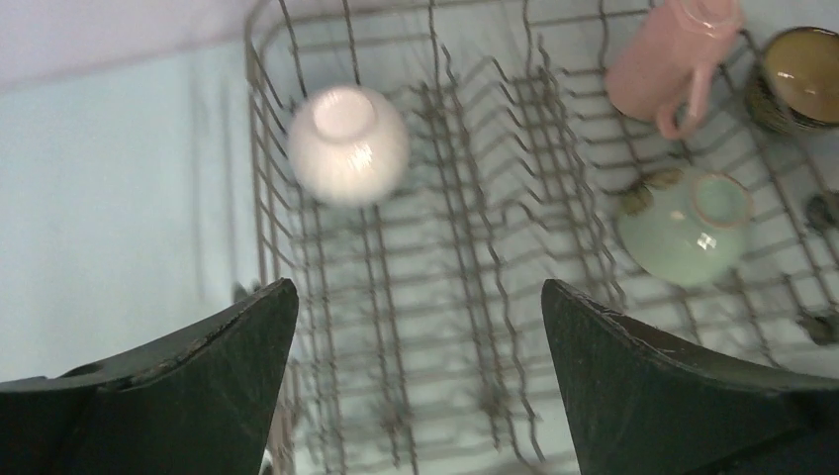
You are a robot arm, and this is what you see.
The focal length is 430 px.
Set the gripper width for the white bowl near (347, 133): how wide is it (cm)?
10.3 centimeters
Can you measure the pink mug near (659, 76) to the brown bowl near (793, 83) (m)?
0.180 meters
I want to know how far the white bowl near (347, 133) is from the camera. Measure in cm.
35.7 centimeters
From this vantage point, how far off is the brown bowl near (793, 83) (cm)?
44.8 centimeters
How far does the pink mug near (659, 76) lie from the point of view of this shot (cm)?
39.6 centimeters
